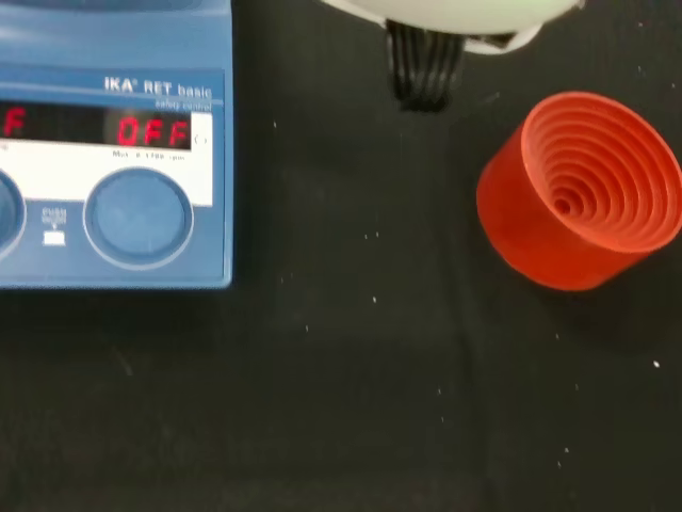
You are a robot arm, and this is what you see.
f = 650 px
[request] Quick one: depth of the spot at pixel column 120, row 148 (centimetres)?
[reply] 25.8
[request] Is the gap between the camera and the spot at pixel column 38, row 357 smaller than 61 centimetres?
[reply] yes
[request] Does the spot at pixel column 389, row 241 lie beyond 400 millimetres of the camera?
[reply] no
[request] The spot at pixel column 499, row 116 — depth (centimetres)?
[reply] 39.7
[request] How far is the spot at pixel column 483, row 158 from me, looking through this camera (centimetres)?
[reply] 38.0
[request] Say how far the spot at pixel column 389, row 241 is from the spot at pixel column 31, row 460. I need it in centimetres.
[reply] 18.8
